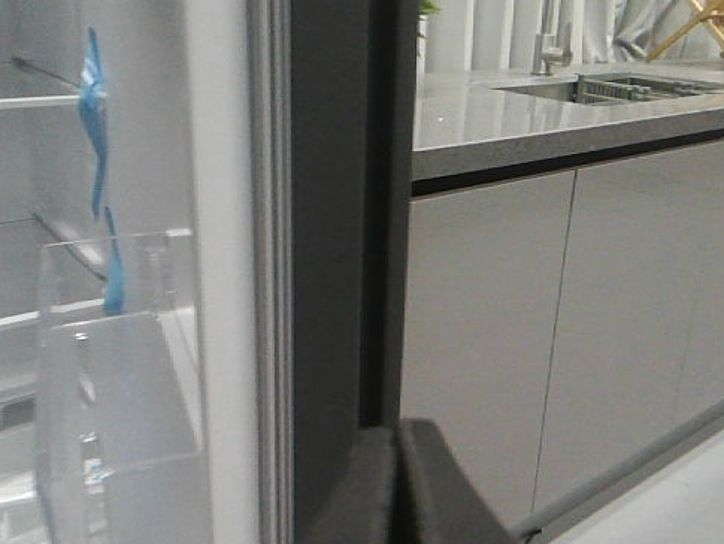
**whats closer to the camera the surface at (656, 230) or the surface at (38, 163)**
the surface at (38, 163)

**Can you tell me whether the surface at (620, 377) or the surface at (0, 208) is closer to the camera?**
the surface at (0, 208)

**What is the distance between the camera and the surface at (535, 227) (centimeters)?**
about 107.8 cm

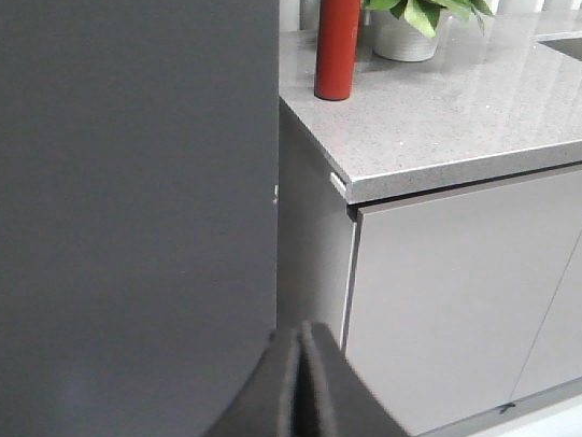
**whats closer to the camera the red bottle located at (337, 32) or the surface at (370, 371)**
the red bottle located at (337, 32)

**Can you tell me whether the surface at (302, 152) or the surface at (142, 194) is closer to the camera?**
the surface at (142, 194)

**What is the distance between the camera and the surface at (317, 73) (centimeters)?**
about 89.9 cm

